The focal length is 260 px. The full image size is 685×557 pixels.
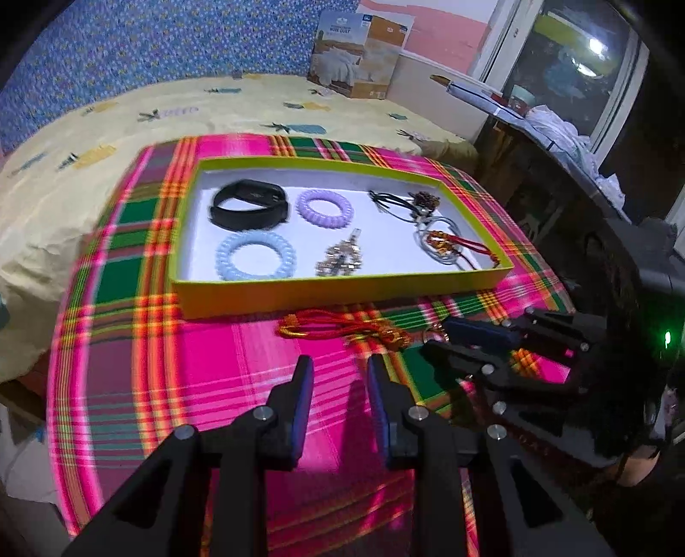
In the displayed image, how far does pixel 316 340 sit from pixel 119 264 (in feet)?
0.506

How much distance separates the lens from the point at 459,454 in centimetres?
6.3

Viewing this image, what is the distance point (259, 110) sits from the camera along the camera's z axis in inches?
24.83

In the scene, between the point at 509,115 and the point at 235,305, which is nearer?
the point at 235,305

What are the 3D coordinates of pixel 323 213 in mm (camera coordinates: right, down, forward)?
(-14, -74, 231)

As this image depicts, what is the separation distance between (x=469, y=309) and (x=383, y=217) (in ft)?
0.402

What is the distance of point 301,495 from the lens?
98 millimetres

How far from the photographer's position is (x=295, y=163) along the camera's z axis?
231 mm

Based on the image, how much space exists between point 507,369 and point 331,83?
1.565m

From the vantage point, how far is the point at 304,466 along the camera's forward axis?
109mm

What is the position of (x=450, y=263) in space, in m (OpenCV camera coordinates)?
(0.108, -0.030, 0.238)

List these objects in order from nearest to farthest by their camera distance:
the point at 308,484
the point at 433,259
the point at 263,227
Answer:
the point at 308,484
the point at 263,227
the point at 433,259

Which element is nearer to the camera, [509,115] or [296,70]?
[509,115]

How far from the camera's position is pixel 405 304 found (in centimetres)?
19.2

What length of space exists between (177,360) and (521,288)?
342 mm

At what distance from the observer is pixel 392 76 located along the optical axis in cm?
111.7

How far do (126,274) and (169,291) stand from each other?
4.1cm

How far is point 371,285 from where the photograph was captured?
0.526ft

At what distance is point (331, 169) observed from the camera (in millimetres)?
247

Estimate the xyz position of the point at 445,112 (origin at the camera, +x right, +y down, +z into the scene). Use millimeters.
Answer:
(561, -953, 1057)

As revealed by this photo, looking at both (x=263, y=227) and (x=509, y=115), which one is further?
(x=509, y=115)

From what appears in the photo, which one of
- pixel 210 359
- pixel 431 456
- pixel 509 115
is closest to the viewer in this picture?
pixel 431 456

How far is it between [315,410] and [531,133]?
684 mm
